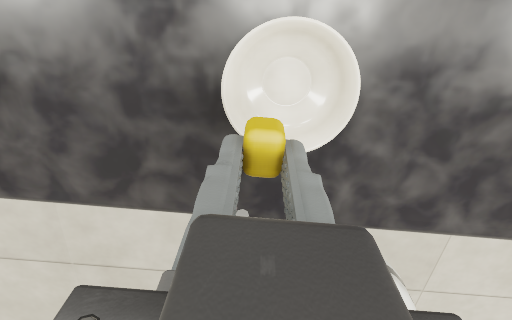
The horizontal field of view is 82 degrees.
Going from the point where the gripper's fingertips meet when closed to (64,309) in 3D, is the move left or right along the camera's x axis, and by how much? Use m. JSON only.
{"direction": "left", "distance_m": 0.040}

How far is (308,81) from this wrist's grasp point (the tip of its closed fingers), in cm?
12.7

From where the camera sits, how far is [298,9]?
9.73 inches

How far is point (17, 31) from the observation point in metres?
0.260

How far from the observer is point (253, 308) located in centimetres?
3.5

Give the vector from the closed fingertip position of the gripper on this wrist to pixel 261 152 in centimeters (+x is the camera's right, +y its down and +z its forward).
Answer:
(-0.1, 0.2, -1.9)

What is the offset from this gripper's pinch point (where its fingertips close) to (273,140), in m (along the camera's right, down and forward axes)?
(0.005, -0.004, -0.022)

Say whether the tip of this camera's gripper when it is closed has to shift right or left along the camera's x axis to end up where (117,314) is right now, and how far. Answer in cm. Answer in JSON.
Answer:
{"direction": "left", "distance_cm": 3.0}

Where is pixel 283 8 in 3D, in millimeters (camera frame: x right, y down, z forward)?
(23, -127, 247)

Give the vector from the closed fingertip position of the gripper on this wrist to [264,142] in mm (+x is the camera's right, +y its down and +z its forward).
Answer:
(0, -3, -22)

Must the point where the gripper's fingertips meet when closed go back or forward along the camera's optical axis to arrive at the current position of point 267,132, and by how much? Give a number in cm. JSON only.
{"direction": "back", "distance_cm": 2.1}

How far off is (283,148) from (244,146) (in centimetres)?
2.0

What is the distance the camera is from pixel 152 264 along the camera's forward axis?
4.867ft

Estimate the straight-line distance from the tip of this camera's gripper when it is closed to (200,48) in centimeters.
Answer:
14.4

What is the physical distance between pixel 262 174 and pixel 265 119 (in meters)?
0.030

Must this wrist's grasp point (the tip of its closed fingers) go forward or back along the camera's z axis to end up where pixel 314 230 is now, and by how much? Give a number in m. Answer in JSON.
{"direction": "back", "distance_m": 0.120}

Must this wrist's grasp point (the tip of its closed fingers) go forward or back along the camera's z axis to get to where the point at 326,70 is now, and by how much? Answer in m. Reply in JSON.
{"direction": "forward", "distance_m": 0.088}

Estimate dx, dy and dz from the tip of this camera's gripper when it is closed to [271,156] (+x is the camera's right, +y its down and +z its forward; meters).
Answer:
(0.004, 0.004, -0.018)

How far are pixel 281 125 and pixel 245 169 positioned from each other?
31 mm

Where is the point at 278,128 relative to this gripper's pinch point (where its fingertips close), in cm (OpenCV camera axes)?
(0.8, -1.1, -1.6)
